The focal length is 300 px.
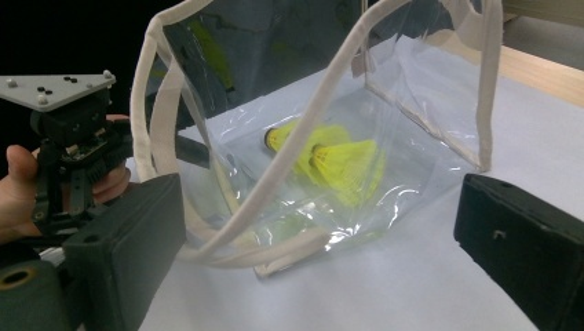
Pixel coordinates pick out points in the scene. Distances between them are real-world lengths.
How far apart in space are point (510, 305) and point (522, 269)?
0.190 m

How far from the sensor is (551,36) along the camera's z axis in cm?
157.2

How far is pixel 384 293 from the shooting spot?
9.25 inches

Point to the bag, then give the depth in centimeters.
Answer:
[415, 104], 38.4 centimeters

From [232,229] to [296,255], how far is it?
0.464ft

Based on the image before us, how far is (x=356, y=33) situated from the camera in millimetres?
164

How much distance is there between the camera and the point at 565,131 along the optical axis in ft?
1.008

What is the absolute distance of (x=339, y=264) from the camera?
0.259m

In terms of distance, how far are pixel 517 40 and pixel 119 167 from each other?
2046 millimetres

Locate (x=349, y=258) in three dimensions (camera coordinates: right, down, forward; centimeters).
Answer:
(5.0, 8.1, 26.0)

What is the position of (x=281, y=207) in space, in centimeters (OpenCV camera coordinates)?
(-1.0, 4.4, 31.1)

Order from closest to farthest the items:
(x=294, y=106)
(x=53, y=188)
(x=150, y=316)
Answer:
(x=53, y=188) < (x=150, y=316) < (x=294, y=106)

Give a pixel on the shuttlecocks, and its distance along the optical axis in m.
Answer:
[331, 162], 0.298 m

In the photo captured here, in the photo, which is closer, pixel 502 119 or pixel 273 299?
pixel 273 299

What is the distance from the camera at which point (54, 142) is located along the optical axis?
0.805 feet

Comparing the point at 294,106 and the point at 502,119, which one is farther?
the point at 294,106

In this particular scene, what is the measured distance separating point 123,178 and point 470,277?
31.2 cm

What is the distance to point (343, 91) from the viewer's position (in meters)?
0.435

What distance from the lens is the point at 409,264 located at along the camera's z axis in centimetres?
24.7
